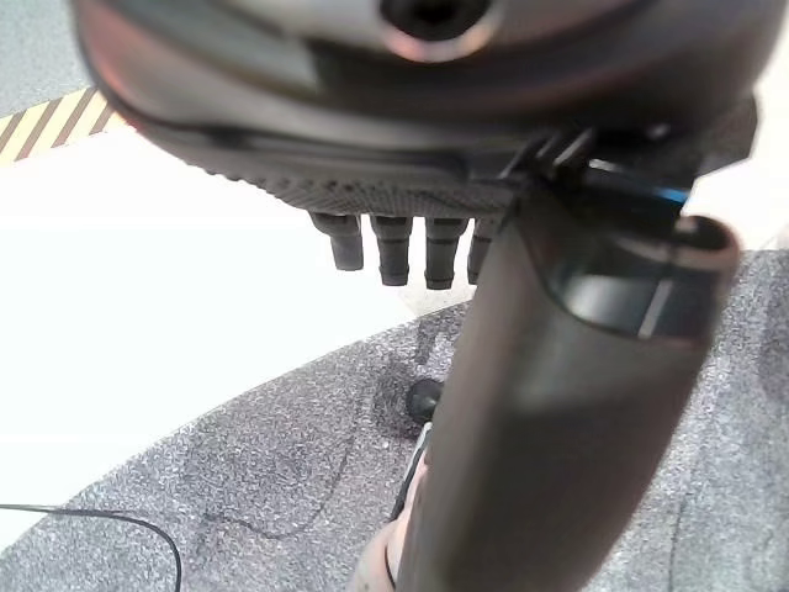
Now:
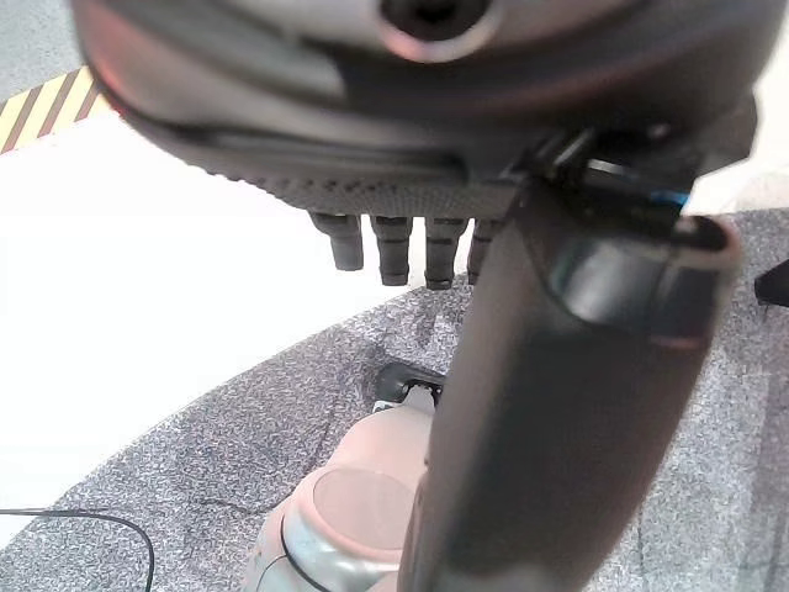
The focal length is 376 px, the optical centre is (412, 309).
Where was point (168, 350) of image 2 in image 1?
[199, 352]
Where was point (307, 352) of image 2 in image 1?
[339, 362]
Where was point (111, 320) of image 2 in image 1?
[146, 317]
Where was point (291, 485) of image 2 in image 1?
[312, 499]
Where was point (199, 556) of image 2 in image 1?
[211, 568]
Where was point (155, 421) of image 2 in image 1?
[180, 424]
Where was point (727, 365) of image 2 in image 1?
[767, 405]
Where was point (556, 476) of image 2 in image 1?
on the gripper
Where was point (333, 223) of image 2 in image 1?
on the gripper
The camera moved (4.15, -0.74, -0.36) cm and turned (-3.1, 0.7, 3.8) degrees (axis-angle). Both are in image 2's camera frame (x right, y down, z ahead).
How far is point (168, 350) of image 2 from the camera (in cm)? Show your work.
In image 1: (199, 352)
Lens distortion: small
Corrected for the turn = (199, 352) rotated by (3.1, -0.7, -3.8) degrees = (197, 346)
Disparity in x = 197 - 168 = 29 px
Pixels from centre = 197 - 412 = -215 px
Depth = (focal length * move right - pixels from centre * move ahead) / disparity = (376 * 4.15 - (-215) * (-0.36)) / 29 = (1560.4 - 77.4) / 29 = 1483 / 29 = 51.1 cm
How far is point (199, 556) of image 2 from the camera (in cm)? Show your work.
In image 1: (211, 568)
Lens distortion: small
Corrected for the turn = (211, 568) rotated by (3.1, -0.7, -3.8) degrees = (229, 553)
Disparity in x = 229 - 199 = 30 px
Pixels from centre = 229 - 412 = -183 px
Depth = (focal length * move right - pixels from centre * move ahead) / disparity = (376 * 4.15 - (-183) * (-0.36)) / 30 = (1560.4 - 65.88) / 30 = 1494.52 / 30 = 49.8 cm
